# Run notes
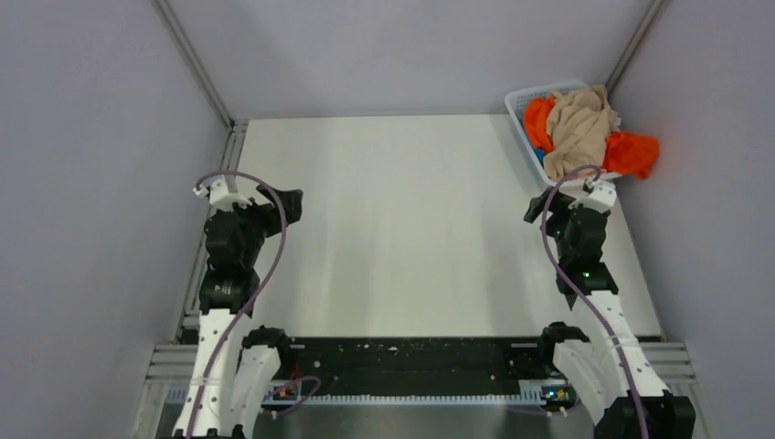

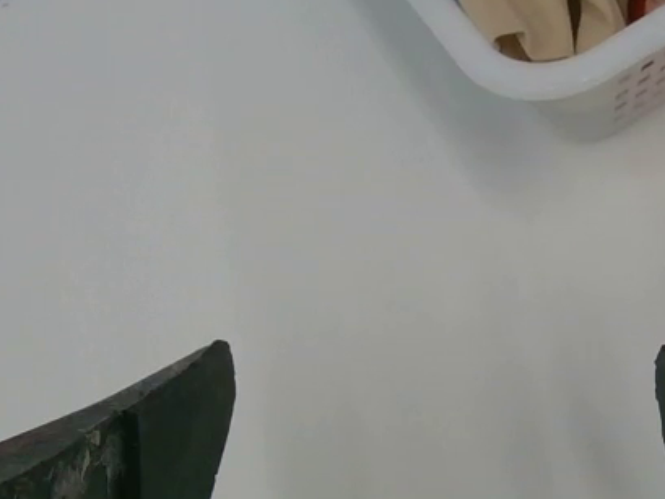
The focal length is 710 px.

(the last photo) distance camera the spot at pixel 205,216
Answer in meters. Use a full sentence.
The camera sees the spot at pixel 205,216 at a depth of 0.410 meters.
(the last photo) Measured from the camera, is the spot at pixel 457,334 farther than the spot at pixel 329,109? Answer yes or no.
no
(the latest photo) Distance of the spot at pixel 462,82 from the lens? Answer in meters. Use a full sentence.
The spot at pixel 462,82 appears at a camera distance of 0.372 meters.
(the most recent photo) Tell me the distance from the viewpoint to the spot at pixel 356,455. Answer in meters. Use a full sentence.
Along the camera's viewing axis, the spot at pixel 356,455 is 0.315 meters out.
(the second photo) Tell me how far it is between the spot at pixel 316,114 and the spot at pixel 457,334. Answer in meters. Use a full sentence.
The distance separating the spot at pixel 316,114 and the spot at pixel 457,334 is roughly 0.160 meters.
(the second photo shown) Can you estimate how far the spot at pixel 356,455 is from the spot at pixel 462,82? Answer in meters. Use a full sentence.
Taking depth into account, the spot at pixel 462,82 and the spot at pixel 356,455 are 0.199 meters apart.
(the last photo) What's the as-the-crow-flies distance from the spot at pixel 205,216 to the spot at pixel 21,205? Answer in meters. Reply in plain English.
Straight-line distance, the spot at pixel 205,216 to the spot at pixel 21,205: 0.140 meters.
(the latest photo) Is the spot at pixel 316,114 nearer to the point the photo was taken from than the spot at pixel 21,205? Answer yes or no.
yes
